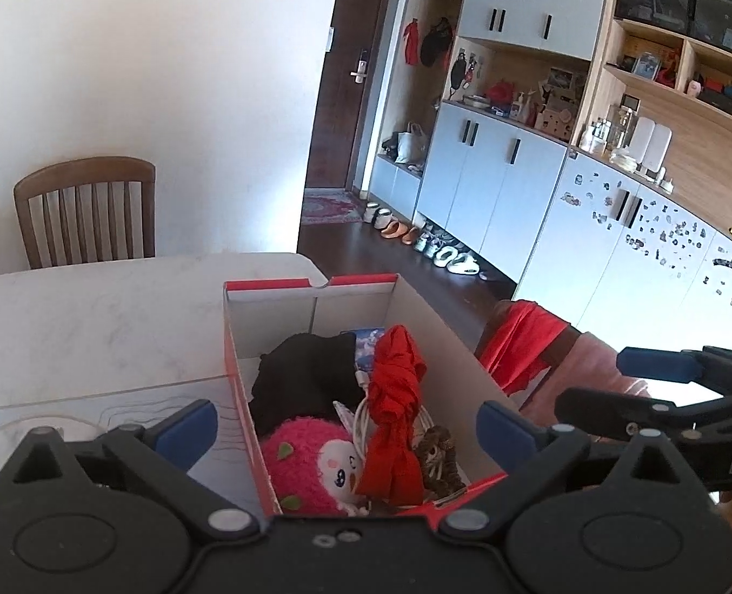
**Question:** Quick one: depth of pixel (186, 59)? Roughly is fine.
**Answer:** I'd estimate 0.9 metres.

**Question:** For my depth test, please say which of pixel (465, 79) and pixel (181, 162) is the farther object.
**Answer:** That's pixel (465, 79).

**Question:** How far away from the viewer does pixel (179, 238) sit? Roughly is fine.
**Answer:** Estimated at 1.3 metres.

**Question:** What's the depth of pixel (498, 111) in this frame? Roughly is fine.
**Answer:** About 2.2 metres from the camera.

**Question:** Range to pixel (675, 164)? Roughly is fine.
**Answer:** Roughly 1.4 metres from the viewpoint.

**Question:** Measure how far pixel (181, 162) and pixel (179, 238) are from each other. Roughly is fine.
**Answer:** Around 0.3 metres.

